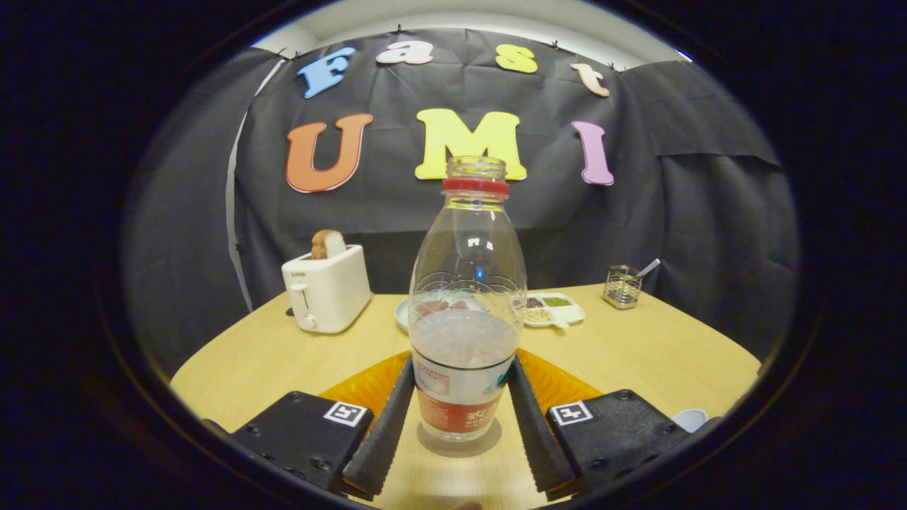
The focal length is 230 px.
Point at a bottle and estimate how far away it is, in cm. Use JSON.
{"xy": [468, 284], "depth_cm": 9.6}
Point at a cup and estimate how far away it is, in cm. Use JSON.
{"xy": [621, 282], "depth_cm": 47.4}
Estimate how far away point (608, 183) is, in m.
0.691
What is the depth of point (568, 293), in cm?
55.1
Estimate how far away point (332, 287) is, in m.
0.365
